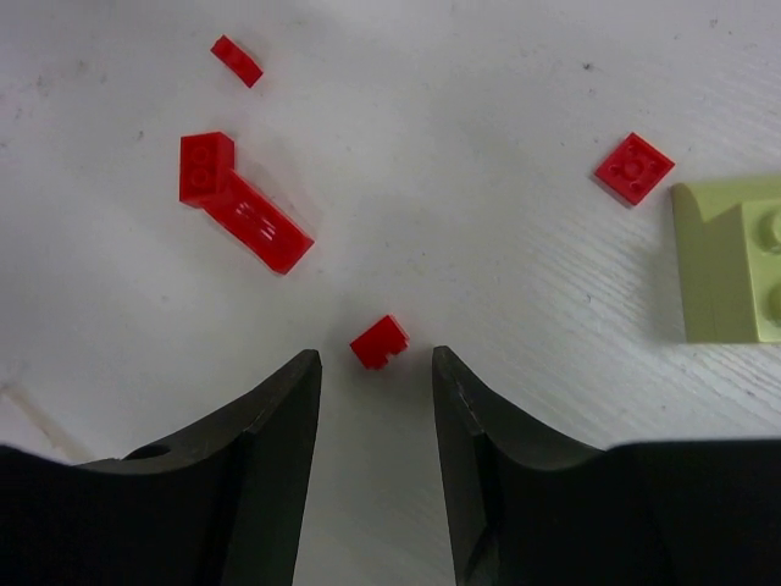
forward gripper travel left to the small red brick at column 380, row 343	6 mm
